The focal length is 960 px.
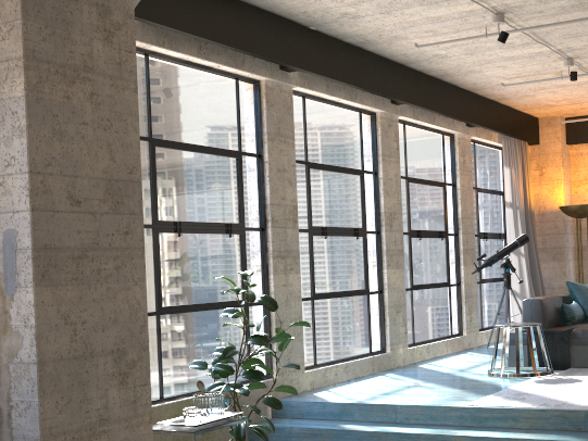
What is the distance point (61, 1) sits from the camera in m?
5.39

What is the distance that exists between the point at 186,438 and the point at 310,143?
3.19 metres

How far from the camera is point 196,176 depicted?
743 cm

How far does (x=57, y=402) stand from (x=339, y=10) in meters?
4.31

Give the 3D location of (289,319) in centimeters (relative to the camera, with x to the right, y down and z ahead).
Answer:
(-4, 86, 834)

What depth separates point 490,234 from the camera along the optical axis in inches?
517

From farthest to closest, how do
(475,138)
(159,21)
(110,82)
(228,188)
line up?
(475,138) → (228,188) → (159,21) → (110,82)

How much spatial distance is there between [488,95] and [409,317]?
3.37 m

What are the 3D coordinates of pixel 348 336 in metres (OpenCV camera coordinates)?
(0.53, 1.14, 9.41)

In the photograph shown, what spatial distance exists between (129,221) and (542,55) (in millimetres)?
5913

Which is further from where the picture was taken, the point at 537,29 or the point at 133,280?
the point at 537,29

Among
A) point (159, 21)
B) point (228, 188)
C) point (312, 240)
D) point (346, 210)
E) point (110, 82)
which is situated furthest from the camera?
point (346, 210)

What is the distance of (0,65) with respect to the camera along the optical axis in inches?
205

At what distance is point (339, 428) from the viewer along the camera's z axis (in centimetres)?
730

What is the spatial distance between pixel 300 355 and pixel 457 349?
12.4 feet

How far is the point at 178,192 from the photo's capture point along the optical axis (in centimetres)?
723

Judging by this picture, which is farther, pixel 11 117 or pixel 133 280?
pixel 133 280

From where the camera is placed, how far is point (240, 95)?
26.4 feet

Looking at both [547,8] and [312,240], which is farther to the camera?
[312,240]

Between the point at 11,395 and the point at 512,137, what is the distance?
9.74m

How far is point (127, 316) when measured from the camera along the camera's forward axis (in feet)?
18.6

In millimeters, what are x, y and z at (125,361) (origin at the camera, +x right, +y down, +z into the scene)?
(-986, 825, 5625)

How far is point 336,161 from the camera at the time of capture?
9418 millimetres
